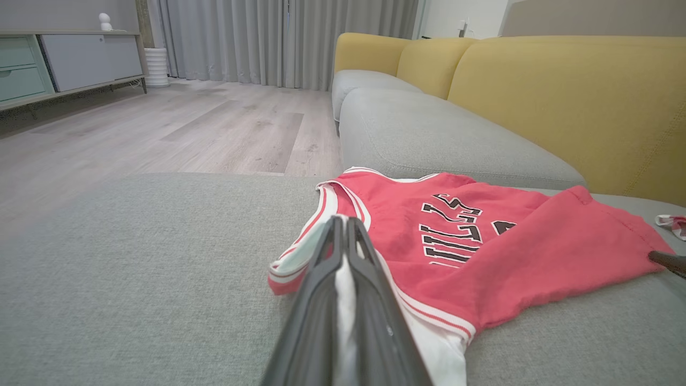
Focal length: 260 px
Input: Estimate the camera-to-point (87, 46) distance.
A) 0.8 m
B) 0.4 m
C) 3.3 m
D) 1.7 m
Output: D
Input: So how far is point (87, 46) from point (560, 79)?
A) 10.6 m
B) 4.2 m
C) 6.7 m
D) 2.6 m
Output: D
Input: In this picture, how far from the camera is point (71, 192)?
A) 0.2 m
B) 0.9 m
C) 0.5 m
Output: B
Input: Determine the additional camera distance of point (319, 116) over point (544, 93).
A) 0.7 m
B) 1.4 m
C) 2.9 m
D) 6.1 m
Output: B
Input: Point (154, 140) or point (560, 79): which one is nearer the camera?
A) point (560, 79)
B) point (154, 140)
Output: A
